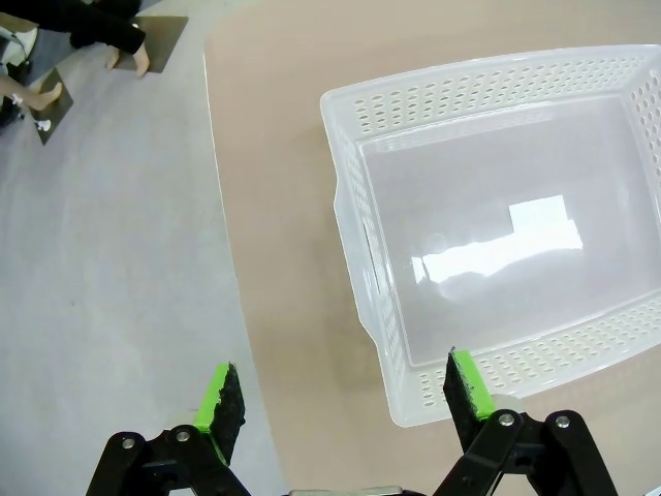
(1) camera to point (21, 334) distance pls
Give it in m. Digits only.
Solution: 1.40
(2) Is point (409, 351) at a shallower depth than point (104, 399)? Write 1 for yes and 0 for no.
Solution: 1
(3) Tell me the distance between point (497, 265) and point (57, 72). Give it in m. Digits only.
Solution: 2.08
(4) Between point (104, 399) and point (328, 19), how far is it, in m? Digits only.
Solution: 1.61
(5) Give me the direct distance from point (157, 233) to point (409, 351). Give it in m. Digits only.
Solution: 1.18
(6) Which is farther out, point (57, 72) or point (497, 265)?
Solution: point (57, 72)
(7) What is the distance between the camera and point (328, 19), in m? Digits only.
Solution: 0.29
(8) Find the depth of point (157, 233). Give it in m. Digits only.
Solution: 1.24
